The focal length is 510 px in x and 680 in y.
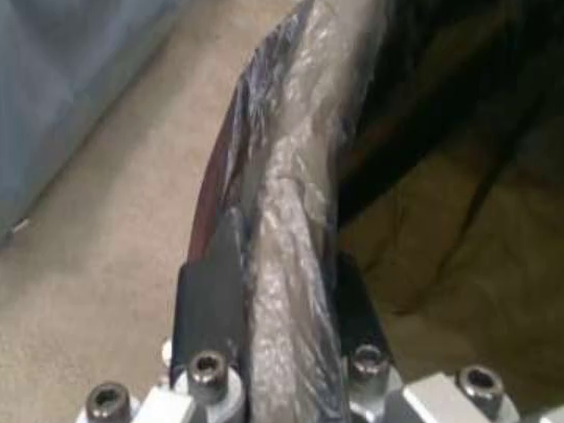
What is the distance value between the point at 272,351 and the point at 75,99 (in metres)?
0.505

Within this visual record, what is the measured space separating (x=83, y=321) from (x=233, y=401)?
18.49 inches

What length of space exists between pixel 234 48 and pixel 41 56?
46.4 cm

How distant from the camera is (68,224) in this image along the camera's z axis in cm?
59.0

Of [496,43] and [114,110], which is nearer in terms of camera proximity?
[496,43]

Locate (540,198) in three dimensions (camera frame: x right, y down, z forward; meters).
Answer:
(0.099, -0.004, 0.215)

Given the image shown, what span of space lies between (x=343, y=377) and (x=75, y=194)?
58.6 cm

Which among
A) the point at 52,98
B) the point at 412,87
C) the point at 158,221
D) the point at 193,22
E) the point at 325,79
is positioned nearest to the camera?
the point at 325,79

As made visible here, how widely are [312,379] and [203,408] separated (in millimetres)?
21

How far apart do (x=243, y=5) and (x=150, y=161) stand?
0.414 metres

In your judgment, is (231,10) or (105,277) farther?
(231,10)

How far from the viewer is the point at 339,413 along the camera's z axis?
0.320 ft

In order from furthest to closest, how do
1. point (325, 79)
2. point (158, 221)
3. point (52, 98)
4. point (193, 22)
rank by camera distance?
1. point (193, 22)
2. point (158, 221)
3. point (52, 98)
4. point (325, 79)

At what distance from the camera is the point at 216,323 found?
0.110 metres

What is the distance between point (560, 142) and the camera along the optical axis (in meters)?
0.204

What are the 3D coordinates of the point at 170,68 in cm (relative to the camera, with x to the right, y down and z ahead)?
(-18.1, -17.2, 82.3)

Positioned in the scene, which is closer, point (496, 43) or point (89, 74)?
point (496, 43)

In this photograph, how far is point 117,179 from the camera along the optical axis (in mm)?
650

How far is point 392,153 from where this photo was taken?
194 mm

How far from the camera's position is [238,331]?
0.353ft

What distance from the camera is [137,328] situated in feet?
1.715

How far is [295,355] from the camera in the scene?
9.9 centimetres

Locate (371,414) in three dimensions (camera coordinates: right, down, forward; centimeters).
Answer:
(1.7, 2.9, 10.1)
